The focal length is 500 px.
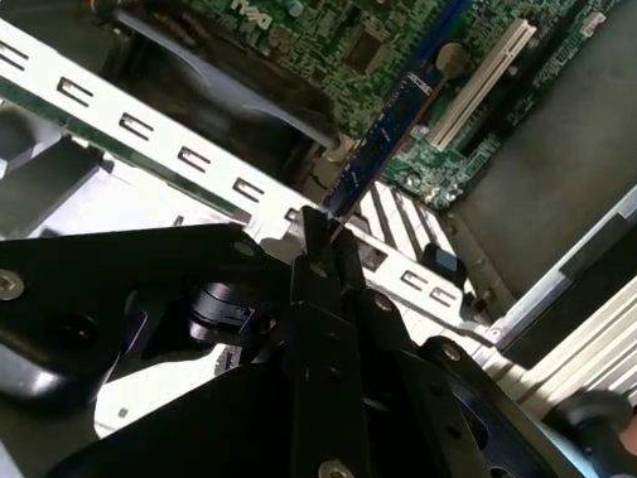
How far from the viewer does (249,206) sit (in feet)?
0.606

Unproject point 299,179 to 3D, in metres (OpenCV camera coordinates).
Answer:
(-0.008, -0.023, 0.200)

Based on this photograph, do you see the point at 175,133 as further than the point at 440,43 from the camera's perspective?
No

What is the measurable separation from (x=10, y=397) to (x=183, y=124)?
0.132 metres

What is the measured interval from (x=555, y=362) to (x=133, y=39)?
1.405 ft

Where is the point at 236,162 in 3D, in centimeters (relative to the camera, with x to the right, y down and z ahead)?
(-2.9, -2.7, 17.7)

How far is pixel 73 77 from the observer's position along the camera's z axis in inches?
6.37

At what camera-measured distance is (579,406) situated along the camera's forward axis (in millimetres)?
471

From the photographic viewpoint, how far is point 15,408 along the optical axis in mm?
64

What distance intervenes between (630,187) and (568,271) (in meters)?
0.059

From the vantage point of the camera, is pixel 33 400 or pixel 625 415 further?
pixel 625 415

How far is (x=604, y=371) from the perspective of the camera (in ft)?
1.500

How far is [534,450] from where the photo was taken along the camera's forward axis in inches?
3.67

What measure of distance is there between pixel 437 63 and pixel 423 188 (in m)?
0.083

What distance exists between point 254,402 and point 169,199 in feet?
0.736

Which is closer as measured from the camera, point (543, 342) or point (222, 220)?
point (543, 342)

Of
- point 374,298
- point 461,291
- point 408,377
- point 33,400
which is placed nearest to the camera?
point 33,400

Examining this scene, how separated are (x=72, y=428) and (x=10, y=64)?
141 millimetres

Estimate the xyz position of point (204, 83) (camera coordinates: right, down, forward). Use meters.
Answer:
(-0.041, -0.056, 0.180)

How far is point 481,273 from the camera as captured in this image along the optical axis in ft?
0.951

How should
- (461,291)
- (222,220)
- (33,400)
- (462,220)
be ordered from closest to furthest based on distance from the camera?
(33,400) → (461,291) → (222,220) → (462,220)

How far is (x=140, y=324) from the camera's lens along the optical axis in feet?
0.294

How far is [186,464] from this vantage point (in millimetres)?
63
